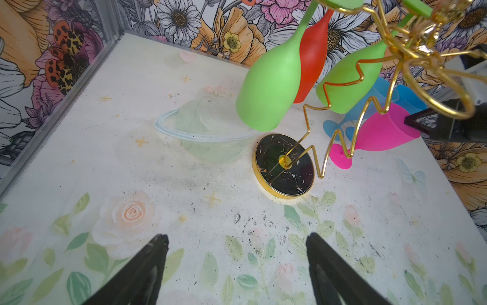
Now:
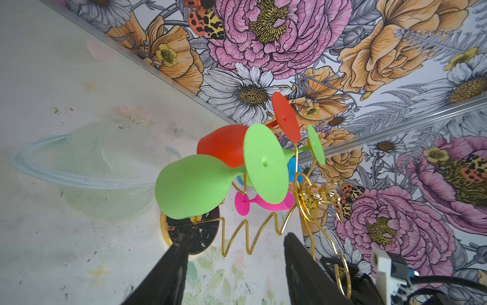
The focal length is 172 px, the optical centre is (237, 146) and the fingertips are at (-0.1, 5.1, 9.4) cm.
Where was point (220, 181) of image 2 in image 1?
[284, 54]
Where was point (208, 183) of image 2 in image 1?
[275, 65]
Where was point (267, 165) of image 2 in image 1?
out of view
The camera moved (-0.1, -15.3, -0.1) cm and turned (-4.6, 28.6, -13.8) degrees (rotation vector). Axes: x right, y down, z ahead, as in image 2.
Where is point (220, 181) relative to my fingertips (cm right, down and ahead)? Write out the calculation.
Same point in image 1: (284, 54)
Lens distortion: small
With the camera's turn undone = (284, 54) rotated by (4.6, -28.6, 13.8) degrees = (220, 43)
Parallax in y = 43 - 181 = -138 px
Pixels from centre = 43 - 146 = -103 px
Depth = (focal length * move down - pixels from centre * move ahead) / parallax = (172 * (-15.3) - (-103) * (-0.1)) / (-138) = (-2631.6 - 10.3) / (-138) = -2641.9 / (-138) = 19.1 cm
Right of the camera: about -1.9 cm
Down from the camera: about 3.6 cm
Offset = (right, down, depth) - fingertips = (-1.9, 3.6, 19.1) - (-0.1, 5.1, 9.4) = (-1.8, -1.5, 9.7) cm
Between the fingers? no
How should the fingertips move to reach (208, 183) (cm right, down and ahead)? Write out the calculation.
Same point in image 1: (275, 65)
Lens distortion: small
With the camera's turn undone = (275, 65) rotated by (4.6, -28.6, 13.8) degrees = (209, 50)
Parallax in y = 50 - 183 = -133 px
Pixels from centre = 50 - 146 = -96 px
Depth = (focal length * move down - pixels from centre * move ahead) / parallax = (172 * (-15.3) - (-96) * (-0.1)) / (-133) = (-2631.6 - 9.6) / (-133) = -2641.2 / (-133) = 19.9 cm
Right of the camera: about -3.4 cm
Down from the camera: about 3.9 cm
Offset = (right, down, depth) - fingertips = (-3.4, 3.9, 19.9) - (-0.1, 5.1, 9.4) = (-3.3, -1.2, 10.5) cm
Between the fingers? no
